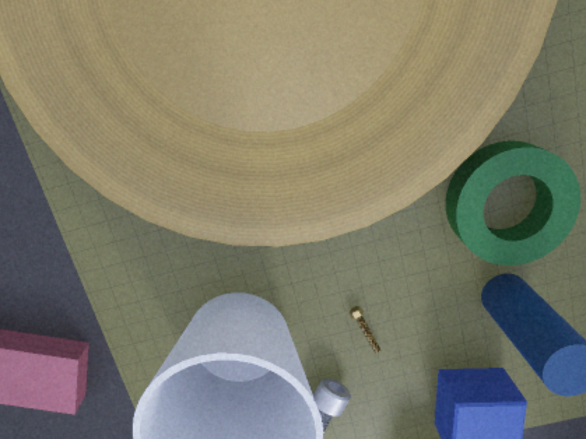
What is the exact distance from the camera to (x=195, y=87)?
27.8 centimetres

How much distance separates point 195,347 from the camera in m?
0.239

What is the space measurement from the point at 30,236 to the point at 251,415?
0.147 m

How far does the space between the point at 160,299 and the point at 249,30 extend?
0.143m

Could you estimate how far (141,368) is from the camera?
324 mm

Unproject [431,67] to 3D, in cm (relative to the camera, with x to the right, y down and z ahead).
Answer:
(6.1, -6.7, 27.5)

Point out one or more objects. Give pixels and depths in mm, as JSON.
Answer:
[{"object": "block", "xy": [480, 414], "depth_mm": 297}, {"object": "cup", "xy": [230, 410], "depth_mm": 302}, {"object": "cylinder", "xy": [541, 336], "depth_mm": 254}, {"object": "bolt", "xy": [364, 327], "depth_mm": 316}, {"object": "plate", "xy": [263, 63], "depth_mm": 276}]

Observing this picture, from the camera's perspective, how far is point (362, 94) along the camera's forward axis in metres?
0.282

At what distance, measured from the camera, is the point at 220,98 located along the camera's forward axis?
28.0 centimetres

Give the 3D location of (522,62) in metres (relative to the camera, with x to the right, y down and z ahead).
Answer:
(0.097, -0.067, 0.265)

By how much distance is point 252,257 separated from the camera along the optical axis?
0.307 metres

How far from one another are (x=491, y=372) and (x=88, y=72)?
0.256 m

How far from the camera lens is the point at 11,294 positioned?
309 mm

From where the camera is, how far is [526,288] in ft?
0.969
